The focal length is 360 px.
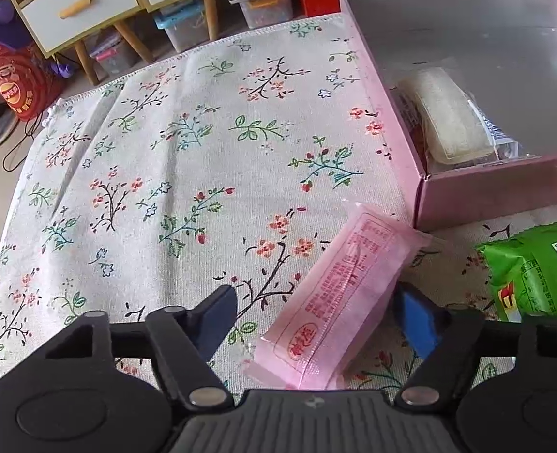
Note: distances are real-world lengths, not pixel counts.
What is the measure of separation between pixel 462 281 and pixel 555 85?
0.640 feet

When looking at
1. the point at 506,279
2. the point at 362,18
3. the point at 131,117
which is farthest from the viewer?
the point at 131,117

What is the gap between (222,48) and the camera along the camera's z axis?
0.305 m

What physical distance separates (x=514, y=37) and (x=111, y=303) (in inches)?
14.95

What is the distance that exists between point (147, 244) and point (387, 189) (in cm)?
14.5

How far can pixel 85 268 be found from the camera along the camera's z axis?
0.214m

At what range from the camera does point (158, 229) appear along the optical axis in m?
0.214

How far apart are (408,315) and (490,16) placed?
0.950ft

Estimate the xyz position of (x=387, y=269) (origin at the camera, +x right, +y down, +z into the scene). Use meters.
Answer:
(0.044, 0.018, 0.141)

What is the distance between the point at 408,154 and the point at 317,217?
0.207ft

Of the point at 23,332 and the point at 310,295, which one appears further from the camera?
the point at 23,332

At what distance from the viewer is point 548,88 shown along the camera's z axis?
0.205 m

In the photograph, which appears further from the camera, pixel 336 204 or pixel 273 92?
pixel 273 92

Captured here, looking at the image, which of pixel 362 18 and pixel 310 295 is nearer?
pixel 310 295

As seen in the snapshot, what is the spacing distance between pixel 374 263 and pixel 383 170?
0.076 metres

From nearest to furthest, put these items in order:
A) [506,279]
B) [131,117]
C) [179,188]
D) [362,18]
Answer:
[506,279]
[179,188]
[362,18]
[131,117]

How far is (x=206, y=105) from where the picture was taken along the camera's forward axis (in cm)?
26.7

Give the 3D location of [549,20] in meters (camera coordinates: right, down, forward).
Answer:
(0.261, -0.200, 0.234)

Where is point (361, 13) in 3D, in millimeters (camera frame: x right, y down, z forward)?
(64, -173, 251)

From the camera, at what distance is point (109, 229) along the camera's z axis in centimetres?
22.7

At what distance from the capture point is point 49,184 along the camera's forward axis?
0.273m

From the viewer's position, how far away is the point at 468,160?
14.6 cm

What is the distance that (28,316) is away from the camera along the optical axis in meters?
0.208
